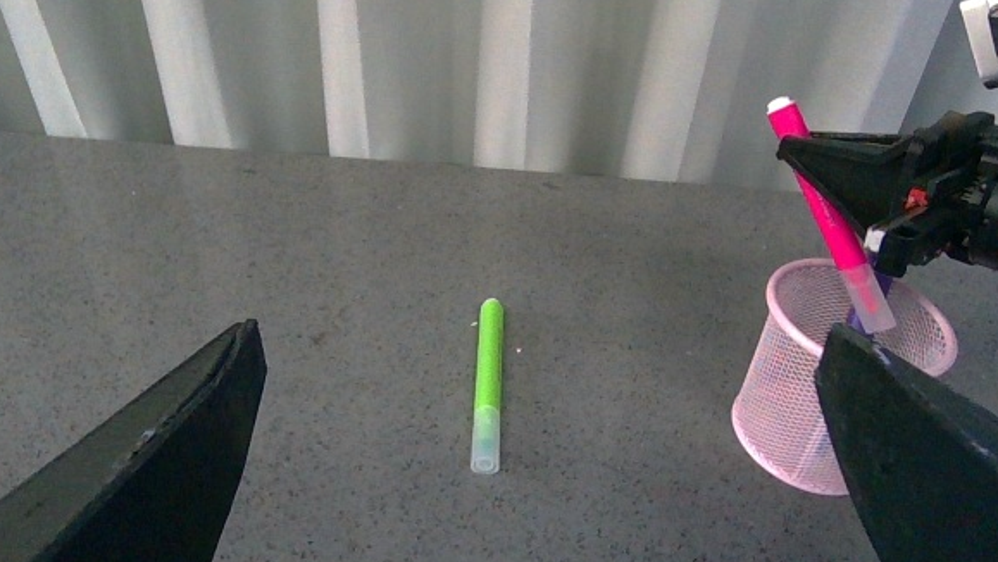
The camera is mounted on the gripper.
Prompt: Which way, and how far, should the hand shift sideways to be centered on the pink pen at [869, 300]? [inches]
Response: It comes to 7.5 inches to the right.

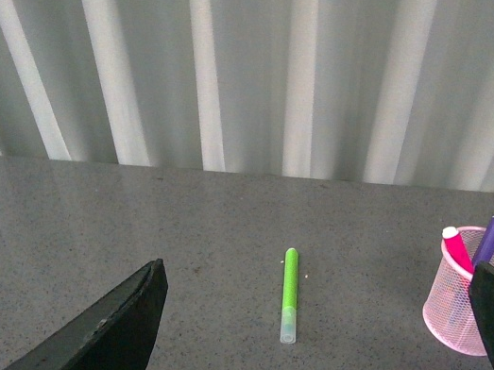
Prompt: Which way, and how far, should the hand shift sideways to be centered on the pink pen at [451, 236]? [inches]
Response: It comes to 6.4 inches to the right.

